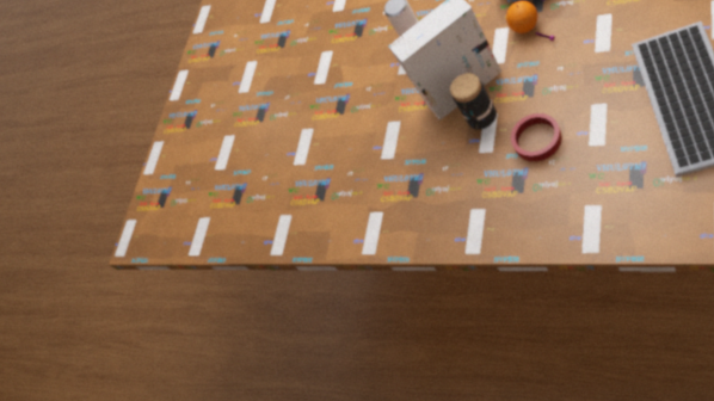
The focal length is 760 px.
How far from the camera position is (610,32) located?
145.9 cm

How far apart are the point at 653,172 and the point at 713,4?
373 mm

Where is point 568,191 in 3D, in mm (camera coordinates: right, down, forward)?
(384, -16, 1343)

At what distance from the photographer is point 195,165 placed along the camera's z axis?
180.9 centimetres

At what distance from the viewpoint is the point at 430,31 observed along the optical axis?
139.4 centimetres

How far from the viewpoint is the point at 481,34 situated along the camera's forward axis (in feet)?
4.709

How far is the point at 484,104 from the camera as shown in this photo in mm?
1430

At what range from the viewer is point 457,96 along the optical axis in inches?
55.51

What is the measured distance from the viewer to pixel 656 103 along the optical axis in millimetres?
1329

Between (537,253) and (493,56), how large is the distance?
1.390 feet

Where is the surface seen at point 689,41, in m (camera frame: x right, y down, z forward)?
(0.614, -0.295, 1.353)

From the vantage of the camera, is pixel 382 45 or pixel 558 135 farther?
pixel 382 45

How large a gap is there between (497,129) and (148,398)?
5.101 feet

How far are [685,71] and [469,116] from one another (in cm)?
40.3

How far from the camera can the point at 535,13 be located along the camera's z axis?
4.974 ft
